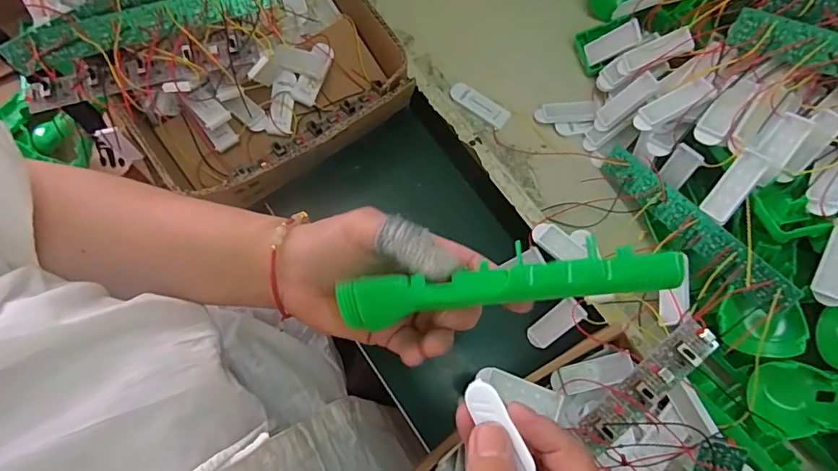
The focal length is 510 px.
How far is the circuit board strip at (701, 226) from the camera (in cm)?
36.6
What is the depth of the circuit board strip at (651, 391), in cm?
31.6
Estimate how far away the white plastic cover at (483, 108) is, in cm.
43.7
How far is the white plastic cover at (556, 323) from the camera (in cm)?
39.5
